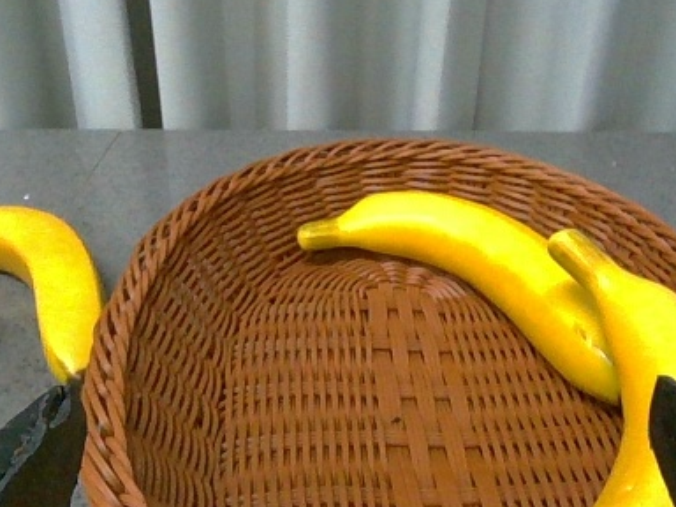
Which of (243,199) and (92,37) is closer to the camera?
(243,199)

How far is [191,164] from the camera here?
0.554m

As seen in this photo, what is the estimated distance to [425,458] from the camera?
28.4 cm

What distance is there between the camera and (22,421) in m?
0.084

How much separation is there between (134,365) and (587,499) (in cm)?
17.7

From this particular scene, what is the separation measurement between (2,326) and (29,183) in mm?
186

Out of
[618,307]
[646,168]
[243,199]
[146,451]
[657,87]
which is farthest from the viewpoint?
[657,87]

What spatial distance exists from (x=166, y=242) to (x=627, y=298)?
0.200 metres

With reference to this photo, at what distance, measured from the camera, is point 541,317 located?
325 mm

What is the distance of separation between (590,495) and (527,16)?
462 mm

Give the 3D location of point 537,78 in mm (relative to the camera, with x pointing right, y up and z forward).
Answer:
(179, 158, 642)

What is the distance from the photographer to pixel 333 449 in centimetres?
28.7

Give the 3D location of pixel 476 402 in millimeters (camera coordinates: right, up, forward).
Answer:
(60, -65, 313)

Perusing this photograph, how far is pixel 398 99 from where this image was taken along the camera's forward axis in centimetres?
65.0

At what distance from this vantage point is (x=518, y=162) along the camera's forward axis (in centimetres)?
40.0

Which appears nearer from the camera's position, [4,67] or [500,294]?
[500,294]

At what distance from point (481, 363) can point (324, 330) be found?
0.253ft

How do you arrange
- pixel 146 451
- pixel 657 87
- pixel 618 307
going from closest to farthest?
1. pixel 146 451
2. pixel 618 307
3. pixel 657 87

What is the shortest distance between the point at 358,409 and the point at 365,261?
0.115m

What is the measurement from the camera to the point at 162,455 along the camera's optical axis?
249 mm

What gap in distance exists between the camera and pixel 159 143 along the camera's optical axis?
0.589m

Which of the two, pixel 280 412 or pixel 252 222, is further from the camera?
pixel 252 222

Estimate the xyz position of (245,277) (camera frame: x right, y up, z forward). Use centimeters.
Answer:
(-5.0, -1.3, 37.5)
